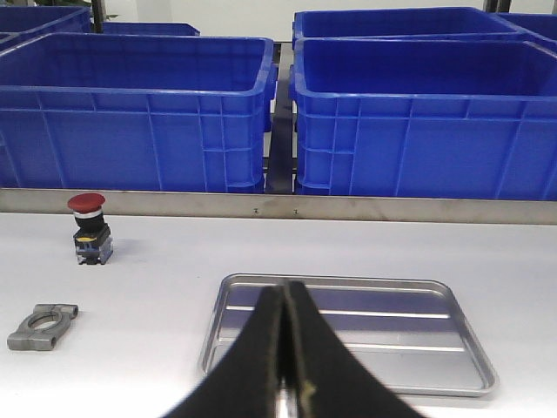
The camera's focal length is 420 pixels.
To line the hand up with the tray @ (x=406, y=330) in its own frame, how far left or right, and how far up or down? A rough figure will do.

It's 12 centimetres to the right and 18 centimetres down.

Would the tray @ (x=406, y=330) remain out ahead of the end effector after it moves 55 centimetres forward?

No.

